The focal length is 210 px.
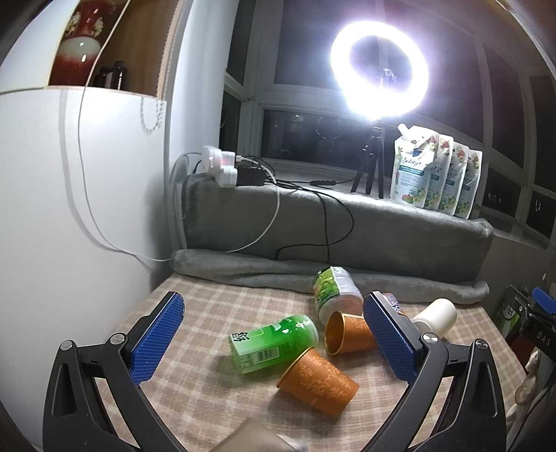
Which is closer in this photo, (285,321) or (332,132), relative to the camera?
(285,321)

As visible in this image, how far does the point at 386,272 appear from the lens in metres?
0.451

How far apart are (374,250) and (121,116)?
58.0cm

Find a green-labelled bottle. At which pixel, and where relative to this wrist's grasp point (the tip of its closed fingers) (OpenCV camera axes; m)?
(334, 294), offset (0.097, 0.066, 0.195)

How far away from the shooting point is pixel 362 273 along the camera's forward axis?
0.440 meters

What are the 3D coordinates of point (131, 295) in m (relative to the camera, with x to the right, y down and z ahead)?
(-0.308, 0.137, 0.374)

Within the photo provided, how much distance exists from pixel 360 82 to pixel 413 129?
197 millimetres

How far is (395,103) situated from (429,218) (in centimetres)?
29.6

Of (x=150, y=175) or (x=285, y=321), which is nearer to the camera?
(x=285, y=321)

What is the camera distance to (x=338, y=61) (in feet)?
1.201

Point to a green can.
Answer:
(273, 342)

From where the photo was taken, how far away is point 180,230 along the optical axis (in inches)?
19.24

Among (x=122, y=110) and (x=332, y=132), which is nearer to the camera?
(x=122, y=110)

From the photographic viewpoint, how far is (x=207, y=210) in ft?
1.528

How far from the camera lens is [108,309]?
0.299m

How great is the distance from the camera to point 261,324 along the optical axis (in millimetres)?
349

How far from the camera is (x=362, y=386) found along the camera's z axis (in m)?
0.235

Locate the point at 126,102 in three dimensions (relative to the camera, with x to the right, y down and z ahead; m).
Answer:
(-0.272, -0.238, 0.271)

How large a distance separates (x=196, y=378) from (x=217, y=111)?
74.4 cm
